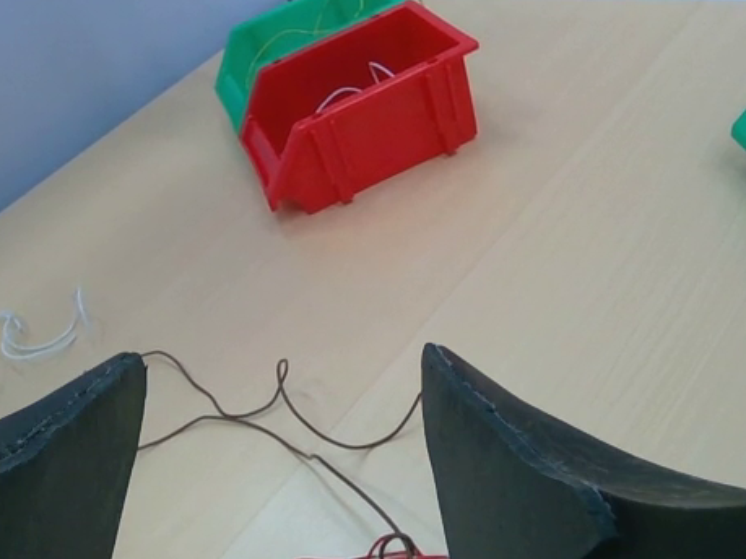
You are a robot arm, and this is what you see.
measured distance the red plastic bin @ [312, 156] to the green bin @ [350, 0] ... 0.26 meters
width (the red plastic bin @ [312, 156]) ... 0.18 meters
